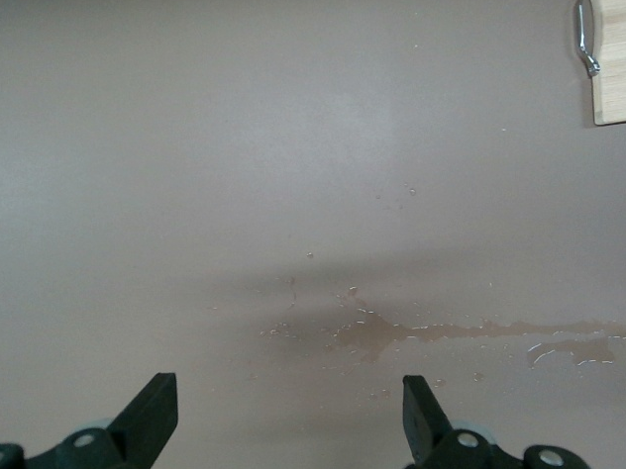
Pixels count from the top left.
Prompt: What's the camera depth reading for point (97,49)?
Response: roughly 19.5 in

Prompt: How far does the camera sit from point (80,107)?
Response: roughly 19.9 in

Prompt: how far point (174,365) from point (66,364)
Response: roughly 6.3 in

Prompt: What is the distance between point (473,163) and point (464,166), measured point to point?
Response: roughly 0.5 in

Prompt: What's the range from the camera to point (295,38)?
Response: roughly 19.0 in

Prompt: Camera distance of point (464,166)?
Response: roughly 19.3 in

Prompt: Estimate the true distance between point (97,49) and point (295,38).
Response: roughly 10.1 in

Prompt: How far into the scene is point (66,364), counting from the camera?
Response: roughly 21.6 in

